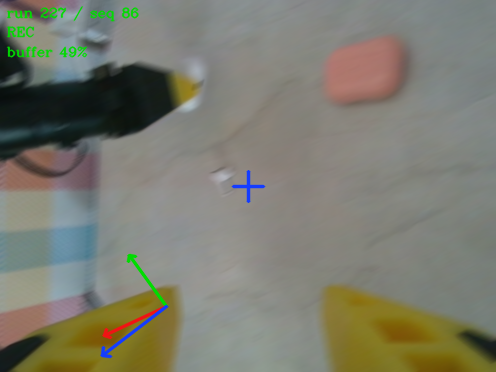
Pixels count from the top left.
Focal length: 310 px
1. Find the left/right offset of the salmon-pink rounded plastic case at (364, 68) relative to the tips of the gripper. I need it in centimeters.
8.7 centimetres right.
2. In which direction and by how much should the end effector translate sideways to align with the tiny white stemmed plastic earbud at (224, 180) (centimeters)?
2.6 centimetres left.
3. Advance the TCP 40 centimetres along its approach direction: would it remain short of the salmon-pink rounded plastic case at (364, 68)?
No.
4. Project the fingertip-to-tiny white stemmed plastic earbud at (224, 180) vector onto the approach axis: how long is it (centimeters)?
25.8 centimetres.
